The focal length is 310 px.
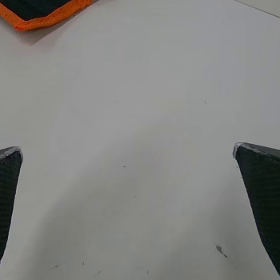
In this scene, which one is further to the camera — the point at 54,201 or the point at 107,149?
the point at 107,149

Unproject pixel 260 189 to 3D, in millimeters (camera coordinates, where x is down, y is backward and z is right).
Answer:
(14, -93, 34)

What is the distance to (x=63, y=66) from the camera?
0.626 feet

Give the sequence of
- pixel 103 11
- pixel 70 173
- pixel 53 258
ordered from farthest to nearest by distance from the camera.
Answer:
pixel 103 11, pixel 70 173, pixel 53 258

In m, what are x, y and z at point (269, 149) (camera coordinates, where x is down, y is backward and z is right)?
(0.003, -0.095, 0.037)

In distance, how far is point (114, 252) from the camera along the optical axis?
127 mm

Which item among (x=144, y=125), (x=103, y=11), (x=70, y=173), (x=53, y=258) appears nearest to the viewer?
(x=53, y=258)

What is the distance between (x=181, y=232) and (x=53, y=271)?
0.054m

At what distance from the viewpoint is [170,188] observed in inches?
5.80

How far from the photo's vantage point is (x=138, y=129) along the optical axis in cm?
16.7

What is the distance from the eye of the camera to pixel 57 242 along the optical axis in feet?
0.411

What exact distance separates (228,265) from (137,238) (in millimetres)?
36

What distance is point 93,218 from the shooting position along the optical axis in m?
0.134

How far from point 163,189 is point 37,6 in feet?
0.504

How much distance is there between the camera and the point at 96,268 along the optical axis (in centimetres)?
12.3

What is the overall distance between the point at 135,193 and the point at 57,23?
14.0 cm

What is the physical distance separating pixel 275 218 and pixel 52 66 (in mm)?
151

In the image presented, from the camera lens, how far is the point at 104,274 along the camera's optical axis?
0.399 feet

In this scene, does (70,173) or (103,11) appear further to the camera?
(103,11)

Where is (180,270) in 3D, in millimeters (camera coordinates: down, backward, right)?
(51, -126, 15)

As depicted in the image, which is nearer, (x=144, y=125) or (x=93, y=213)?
(x=93, y=213)

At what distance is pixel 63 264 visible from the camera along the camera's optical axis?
0.121m

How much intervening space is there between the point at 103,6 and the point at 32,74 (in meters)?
0.091
